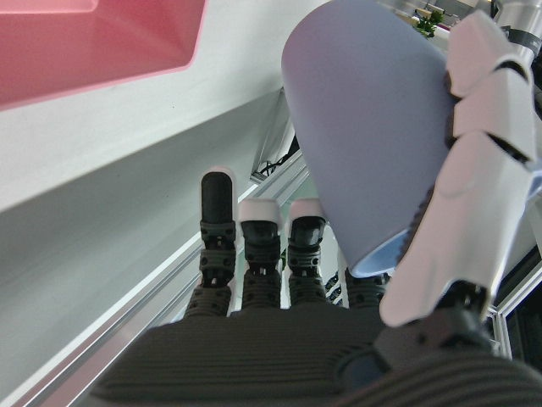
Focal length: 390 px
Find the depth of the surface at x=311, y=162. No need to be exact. Approx. 0.17 metres
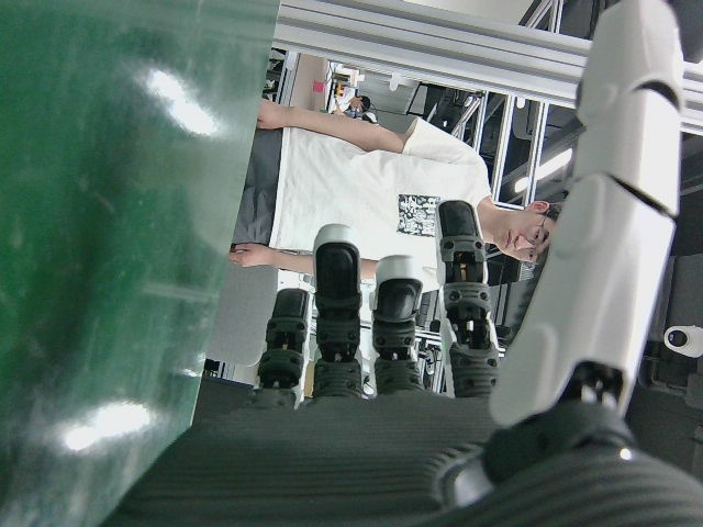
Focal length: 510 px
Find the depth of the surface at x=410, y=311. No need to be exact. Approx. 0.22 metres
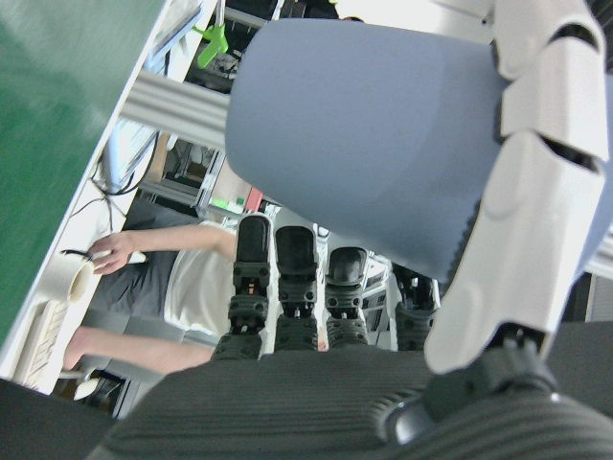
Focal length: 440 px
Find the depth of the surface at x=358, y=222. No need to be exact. Approx. 0.17 metres
